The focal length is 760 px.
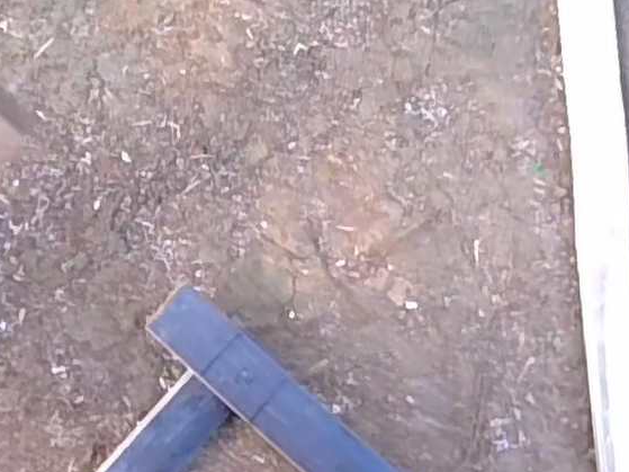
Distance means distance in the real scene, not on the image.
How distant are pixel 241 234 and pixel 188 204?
0.039m

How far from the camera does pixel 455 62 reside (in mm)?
506

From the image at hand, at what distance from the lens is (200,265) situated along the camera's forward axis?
47.7cm

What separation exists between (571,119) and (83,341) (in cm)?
34.3

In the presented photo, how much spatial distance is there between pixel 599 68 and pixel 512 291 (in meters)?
0.154

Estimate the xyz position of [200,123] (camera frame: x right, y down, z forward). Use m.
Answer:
(-0.074, -0.072, 0.480)

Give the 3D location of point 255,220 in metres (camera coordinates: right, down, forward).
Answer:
(-0.039, -0.010, 0.487)

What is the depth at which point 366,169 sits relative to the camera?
498mm

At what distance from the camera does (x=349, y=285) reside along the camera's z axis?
489mm

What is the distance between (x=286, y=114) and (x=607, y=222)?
0.700 feet

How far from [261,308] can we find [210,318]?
0.050 m

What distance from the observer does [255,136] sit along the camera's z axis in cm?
49.0

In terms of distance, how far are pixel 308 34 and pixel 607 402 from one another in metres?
0.295

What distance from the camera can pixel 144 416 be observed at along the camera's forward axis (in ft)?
1.513

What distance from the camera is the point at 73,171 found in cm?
46.9

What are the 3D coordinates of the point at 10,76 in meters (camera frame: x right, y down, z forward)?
(-0.194, -0.102, 0.462)

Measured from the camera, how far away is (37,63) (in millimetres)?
466

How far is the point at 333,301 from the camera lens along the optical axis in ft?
1.596
